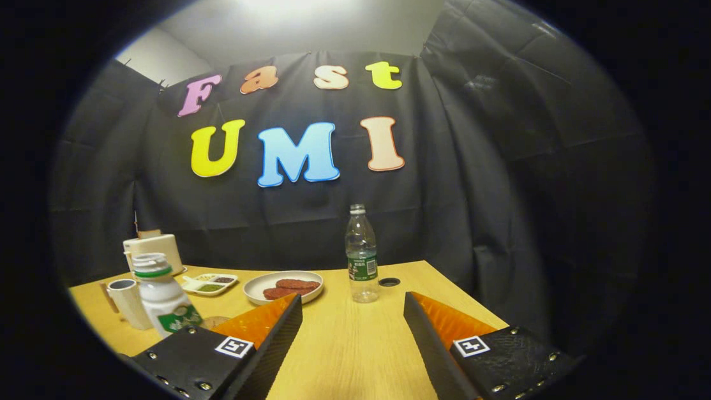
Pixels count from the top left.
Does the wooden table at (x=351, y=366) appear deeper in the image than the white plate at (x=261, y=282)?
no
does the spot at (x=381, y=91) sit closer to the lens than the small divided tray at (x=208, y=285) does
no
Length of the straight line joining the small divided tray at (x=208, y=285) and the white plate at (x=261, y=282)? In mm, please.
169 millimetres
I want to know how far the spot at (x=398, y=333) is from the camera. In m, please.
0.254 metres
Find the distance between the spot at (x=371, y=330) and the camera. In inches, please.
10.8 inches
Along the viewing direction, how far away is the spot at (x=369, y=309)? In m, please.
0.359 metres
